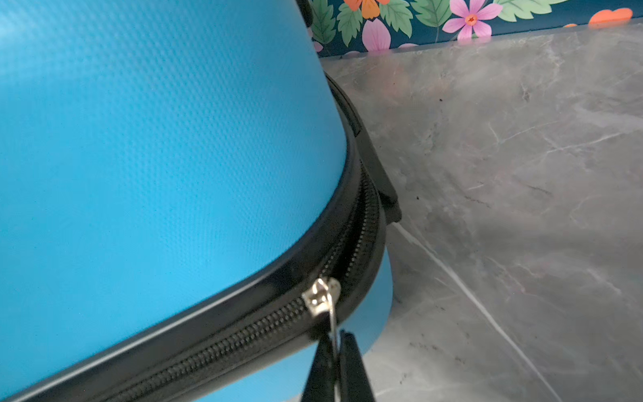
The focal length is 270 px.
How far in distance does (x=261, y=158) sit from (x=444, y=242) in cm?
18.2

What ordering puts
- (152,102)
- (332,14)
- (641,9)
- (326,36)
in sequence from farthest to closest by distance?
1. (326,36)
2. (332,14)
3. (641,9)
4. (152,102)

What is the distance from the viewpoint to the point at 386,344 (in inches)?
7.58

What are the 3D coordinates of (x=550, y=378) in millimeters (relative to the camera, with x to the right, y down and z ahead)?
(130, 94, 150)

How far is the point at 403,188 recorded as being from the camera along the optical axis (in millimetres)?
246

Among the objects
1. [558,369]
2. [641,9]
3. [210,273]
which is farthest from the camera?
[641,9]

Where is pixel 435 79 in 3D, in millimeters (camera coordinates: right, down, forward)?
(130, -128, 295)

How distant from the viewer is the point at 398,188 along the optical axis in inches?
9.76

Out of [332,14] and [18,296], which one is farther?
[332,14]

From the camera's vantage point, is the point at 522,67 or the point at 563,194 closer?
the point at 563,194

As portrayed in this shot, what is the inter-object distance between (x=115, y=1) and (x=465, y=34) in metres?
0.390

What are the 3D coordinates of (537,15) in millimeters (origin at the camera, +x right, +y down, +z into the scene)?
(240, -193, 283)

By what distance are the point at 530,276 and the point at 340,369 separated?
0.168 meters

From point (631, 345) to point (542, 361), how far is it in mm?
45

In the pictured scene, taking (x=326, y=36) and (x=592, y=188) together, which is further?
(x=326, y=36)

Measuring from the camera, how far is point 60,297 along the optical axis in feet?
0.231

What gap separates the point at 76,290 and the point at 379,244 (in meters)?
0.092

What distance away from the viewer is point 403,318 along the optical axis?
19.6cm

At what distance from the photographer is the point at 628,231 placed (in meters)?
0.165

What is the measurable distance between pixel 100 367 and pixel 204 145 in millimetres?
68

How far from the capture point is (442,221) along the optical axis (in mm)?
217

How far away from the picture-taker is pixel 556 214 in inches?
7.33

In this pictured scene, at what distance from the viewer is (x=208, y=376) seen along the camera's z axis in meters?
0.073
